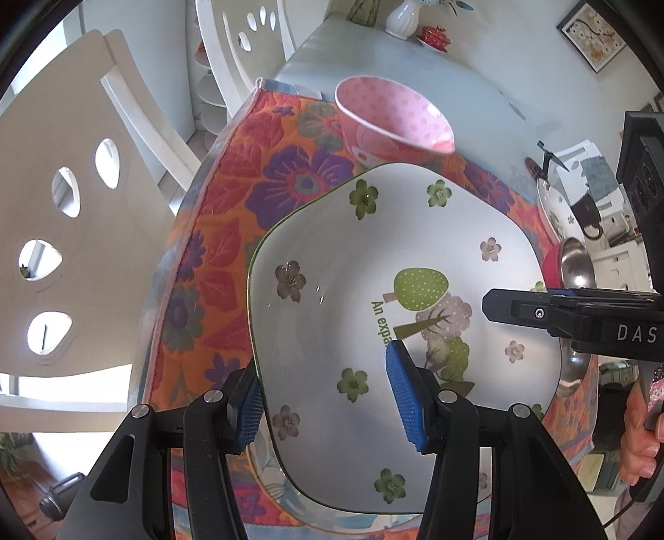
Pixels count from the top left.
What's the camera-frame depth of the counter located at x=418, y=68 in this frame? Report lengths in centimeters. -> 44.6 cm
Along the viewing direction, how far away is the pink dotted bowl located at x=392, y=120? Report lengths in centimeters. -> 27.5 cm
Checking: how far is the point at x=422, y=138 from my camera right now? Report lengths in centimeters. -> 26.1 cm
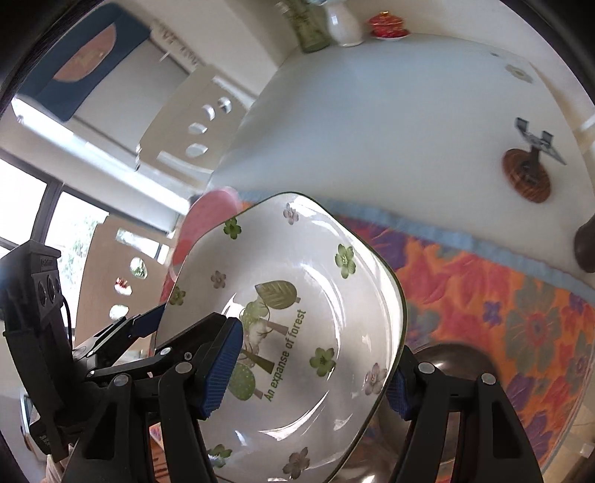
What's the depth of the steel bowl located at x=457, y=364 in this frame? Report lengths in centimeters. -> 14.1 cm
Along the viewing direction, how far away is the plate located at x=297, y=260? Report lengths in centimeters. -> 15.5 cm
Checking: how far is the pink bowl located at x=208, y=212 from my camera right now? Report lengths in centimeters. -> 32.8 cm
